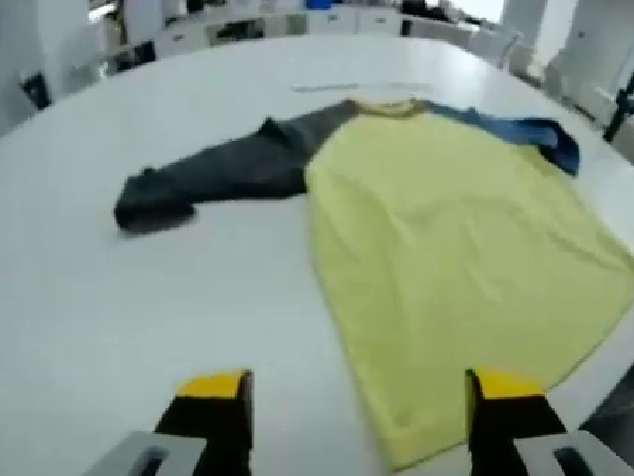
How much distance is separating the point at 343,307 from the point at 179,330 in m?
0.118

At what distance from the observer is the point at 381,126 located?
14.50 inches

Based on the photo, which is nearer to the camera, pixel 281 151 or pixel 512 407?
pixel 512 407

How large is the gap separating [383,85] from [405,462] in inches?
22.25

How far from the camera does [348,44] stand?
30.39 inches

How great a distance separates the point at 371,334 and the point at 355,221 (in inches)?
4.01

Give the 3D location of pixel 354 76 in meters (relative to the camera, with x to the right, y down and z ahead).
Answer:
(0.066, -0.322, 0.532)

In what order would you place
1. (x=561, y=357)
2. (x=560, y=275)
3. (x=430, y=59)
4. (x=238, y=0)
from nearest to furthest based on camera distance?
1. (x=561, y=357)
2. (x=560, y=275)
3. (x=430, y=59)
4. (x=238, y=0)

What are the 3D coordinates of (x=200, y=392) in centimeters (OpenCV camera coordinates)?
(-4.2, 5.2, 8.8)

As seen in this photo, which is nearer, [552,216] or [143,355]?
[143,355]

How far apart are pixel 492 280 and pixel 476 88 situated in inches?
21.95

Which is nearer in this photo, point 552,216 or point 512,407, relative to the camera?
point 512,407

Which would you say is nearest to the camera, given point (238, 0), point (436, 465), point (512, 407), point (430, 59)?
point (512, 407)

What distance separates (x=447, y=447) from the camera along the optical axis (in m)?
0.130

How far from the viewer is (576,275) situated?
204 mm

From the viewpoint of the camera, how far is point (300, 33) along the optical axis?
2.055 metres

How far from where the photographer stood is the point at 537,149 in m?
0.345

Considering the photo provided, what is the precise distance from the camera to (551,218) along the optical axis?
25.5cm

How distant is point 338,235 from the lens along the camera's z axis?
24.2 cm

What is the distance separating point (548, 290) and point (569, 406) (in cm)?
10.4

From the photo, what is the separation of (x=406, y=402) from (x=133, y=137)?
49.4 cm

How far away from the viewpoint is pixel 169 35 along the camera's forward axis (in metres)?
1.588

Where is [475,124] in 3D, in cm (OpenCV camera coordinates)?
(24.0, -18.0, 39.3)
